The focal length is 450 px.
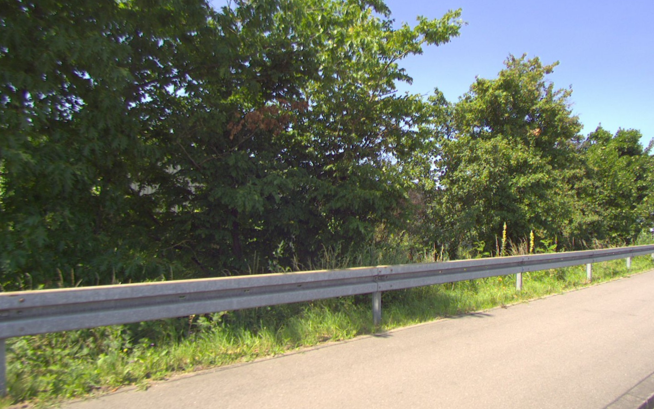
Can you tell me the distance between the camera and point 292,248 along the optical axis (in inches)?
444

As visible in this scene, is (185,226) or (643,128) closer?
(185,226)

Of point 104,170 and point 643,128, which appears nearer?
point 104,170

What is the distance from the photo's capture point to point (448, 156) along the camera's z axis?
45.4 ft

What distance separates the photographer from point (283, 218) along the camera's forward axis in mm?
9222

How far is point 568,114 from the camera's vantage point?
1502cm

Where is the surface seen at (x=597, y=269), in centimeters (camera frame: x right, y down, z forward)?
(749, 173, 1253)

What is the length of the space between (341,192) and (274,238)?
3.12 metres

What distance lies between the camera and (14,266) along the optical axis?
4.48 metres

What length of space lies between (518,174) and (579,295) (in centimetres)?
602

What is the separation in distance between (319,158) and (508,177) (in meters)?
6.51

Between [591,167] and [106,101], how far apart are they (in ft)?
67.9

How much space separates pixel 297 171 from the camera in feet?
30.7

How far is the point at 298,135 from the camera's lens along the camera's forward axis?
10206 mm

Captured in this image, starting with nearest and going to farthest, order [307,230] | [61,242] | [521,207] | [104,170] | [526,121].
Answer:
[61,242]
[104,170]
[307,230]
[521,207]
[526,121]

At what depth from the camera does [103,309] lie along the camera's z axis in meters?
19.4

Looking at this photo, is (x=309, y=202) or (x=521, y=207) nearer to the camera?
(x=309, y=202)

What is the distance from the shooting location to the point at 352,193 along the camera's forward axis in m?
8.42

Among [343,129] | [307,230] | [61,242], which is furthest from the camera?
[307,230]

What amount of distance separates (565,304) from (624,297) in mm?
1970

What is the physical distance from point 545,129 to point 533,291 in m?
8.53

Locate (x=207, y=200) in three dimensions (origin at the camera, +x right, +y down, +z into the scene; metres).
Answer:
(-2.39, -0.08, 8.86)

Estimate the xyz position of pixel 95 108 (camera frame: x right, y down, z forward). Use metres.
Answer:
(-3.11, -1.24, 6.00)
